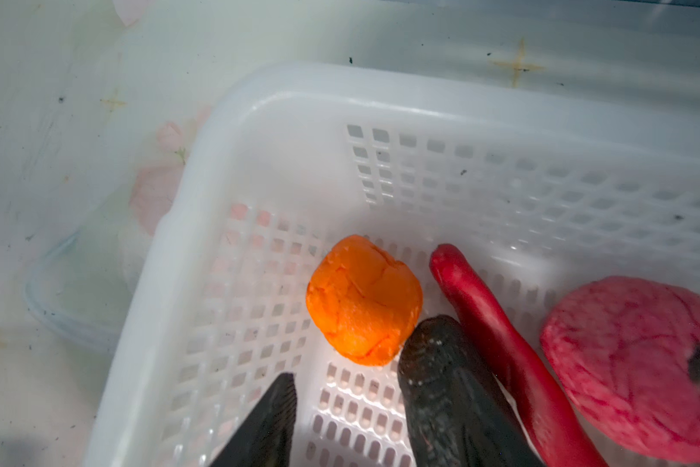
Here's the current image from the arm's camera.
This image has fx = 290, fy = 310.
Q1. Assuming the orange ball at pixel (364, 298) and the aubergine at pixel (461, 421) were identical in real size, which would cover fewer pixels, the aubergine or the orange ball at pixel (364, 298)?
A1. The orange ball

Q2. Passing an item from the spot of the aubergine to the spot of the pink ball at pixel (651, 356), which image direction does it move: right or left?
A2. Right

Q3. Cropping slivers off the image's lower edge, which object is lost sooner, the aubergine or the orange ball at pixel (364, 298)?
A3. The aubergine

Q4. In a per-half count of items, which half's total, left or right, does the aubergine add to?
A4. Right

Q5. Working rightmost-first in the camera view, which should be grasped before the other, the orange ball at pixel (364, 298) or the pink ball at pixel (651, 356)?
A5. The pink ball

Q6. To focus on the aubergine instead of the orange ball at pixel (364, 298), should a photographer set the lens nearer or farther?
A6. Nearer

